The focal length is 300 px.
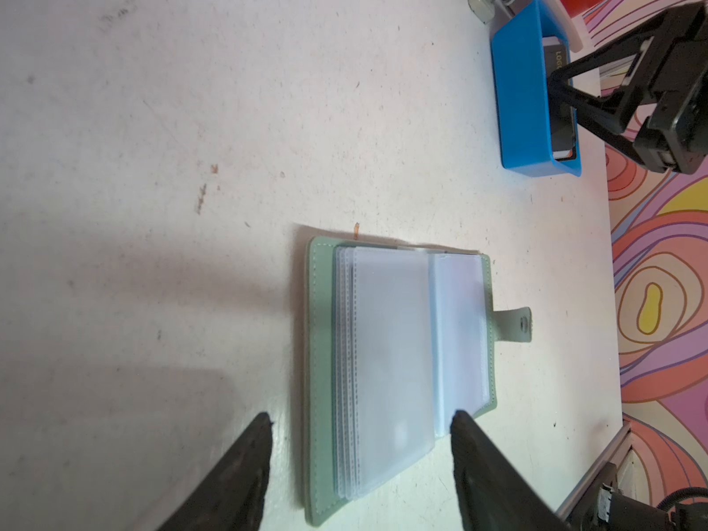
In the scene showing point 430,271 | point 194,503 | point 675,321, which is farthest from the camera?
point 675,321

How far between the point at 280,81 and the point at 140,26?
0.153 ft

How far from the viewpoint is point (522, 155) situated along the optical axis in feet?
0.801

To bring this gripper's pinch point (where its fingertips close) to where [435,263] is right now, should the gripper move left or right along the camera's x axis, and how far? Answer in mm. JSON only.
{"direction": "right", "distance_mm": 44}

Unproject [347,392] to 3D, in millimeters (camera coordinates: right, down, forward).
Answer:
(-3, 49, 124)

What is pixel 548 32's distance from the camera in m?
0.256

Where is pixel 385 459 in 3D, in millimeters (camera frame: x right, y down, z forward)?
(15, 82, 134)

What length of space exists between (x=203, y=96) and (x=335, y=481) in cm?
14.6

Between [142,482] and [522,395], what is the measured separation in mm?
276

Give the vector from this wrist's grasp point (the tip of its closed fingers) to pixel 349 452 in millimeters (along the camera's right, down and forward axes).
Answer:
(-4, 23, 29)

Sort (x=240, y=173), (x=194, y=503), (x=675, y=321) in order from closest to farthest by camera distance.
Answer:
(x=194, y=503) < (x=240, y=173) < (x=675, y=321)

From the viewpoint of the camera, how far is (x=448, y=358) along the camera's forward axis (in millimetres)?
171

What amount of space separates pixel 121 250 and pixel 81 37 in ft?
0.185

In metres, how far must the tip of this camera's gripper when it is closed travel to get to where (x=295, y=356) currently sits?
0.041

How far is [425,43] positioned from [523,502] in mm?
226

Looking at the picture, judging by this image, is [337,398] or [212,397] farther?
[337,398]

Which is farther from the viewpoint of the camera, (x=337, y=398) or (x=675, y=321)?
(x=675, y=321)

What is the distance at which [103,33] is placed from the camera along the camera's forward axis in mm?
88

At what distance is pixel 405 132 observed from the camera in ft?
0.572

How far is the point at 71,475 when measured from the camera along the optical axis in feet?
0.259

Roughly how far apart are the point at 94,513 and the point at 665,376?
2.692 feet

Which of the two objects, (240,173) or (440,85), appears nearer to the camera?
(240,173)

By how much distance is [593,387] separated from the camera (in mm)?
415

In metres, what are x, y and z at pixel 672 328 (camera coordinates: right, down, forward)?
(0.605, 0.111, 0.544)

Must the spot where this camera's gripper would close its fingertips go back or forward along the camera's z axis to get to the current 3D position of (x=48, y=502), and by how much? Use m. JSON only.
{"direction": "back", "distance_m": 0.018}

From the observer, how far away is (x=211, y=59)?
10.6 centimetres

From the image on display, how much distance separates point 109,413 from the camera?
0.084 m
